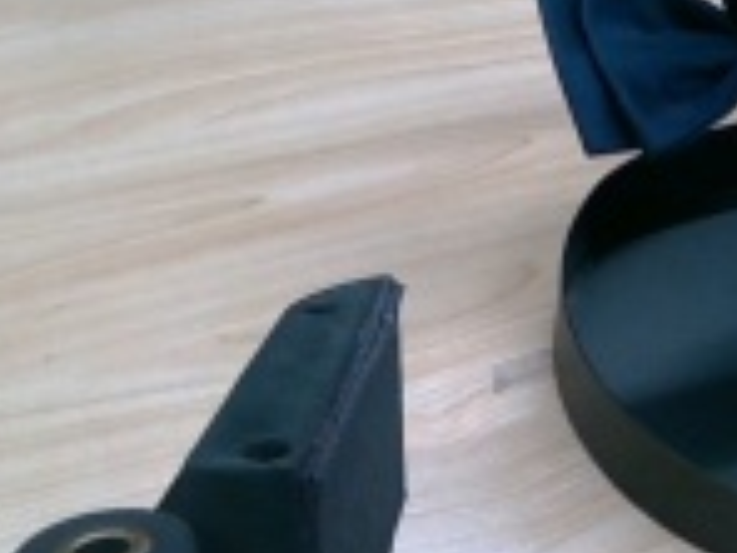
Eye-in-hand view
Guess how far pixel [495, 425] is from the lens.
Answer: 29.9 centimetres
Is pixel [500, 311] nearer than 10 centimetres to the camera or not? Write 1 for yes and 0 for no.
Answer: 0
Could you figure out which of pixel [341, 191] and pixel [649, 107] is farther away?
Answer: pixel [341, 191]
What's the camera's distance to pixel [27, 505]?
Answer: 28.7 centimetres
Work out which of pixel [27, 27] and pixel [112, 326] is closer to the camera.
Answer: pixel [112, 326]
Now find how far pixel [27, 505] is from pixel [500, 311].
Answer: 14.0 centimetres
